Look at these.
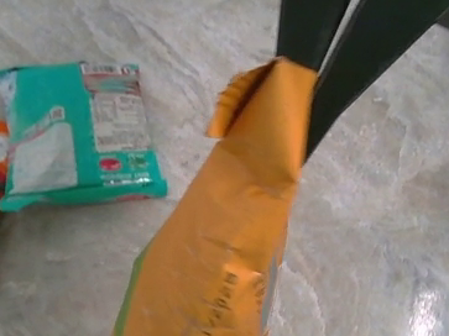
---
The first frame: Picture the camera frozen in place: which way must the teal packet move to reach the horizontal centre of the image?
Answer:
right
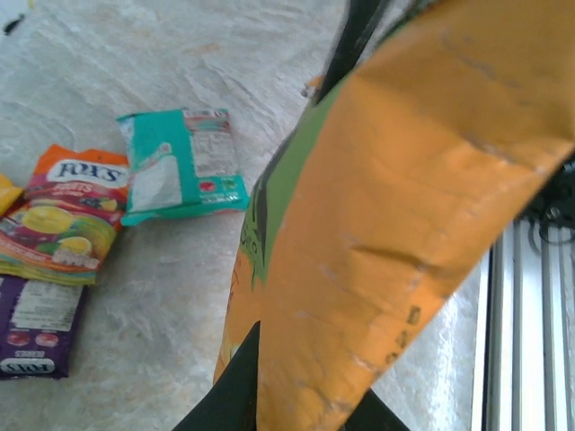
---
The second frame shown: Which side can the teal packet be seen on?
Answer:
left
